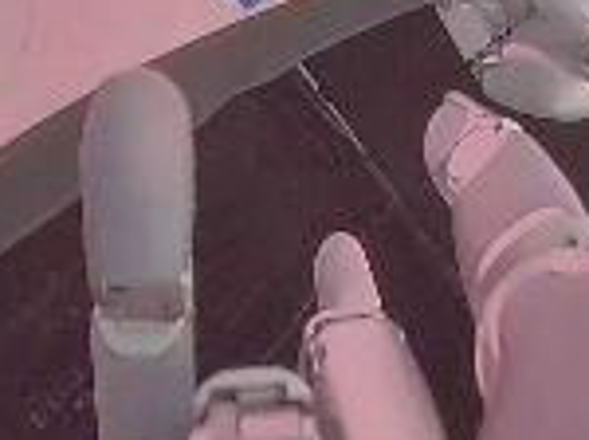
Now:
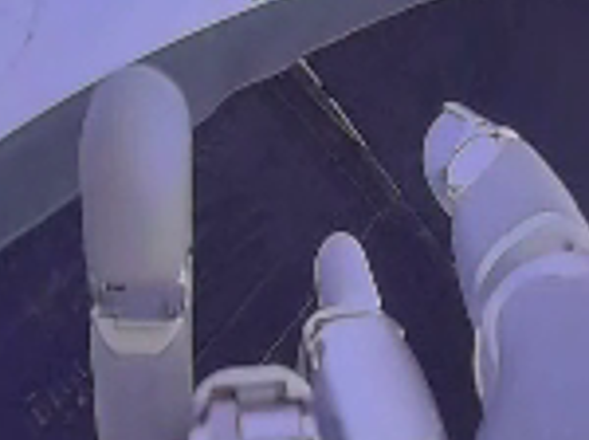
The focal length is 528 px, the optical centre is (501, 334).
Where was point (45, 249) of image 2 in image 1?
[42, 253]
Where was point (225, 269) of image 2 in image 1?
[223, 272]
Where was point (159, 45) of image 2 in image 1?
[153, 54]
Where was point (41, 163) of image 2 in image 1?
[36, 170]
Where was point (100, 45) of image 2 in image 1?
[95, 56]
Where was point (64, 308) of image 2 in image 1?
[61, 312]
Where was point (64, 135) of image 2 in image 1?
[61, 142]
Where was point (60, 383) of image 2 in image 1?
[59, 386]
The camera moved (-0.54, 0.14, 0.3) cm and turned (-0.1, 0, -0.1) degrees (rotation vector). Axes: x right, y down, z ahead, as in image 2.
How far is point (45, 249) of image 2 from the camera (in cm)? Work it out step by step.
Match in image 1: (42, 253)
Lens distortion: too large to triangulate
Depth ≈ 57.1 cm
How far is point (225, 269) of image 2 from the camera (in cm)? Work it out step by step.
Match in image 1: (223, 272)
Lens distortion: too large to triangulate
Depth ≈ 74.1 cm
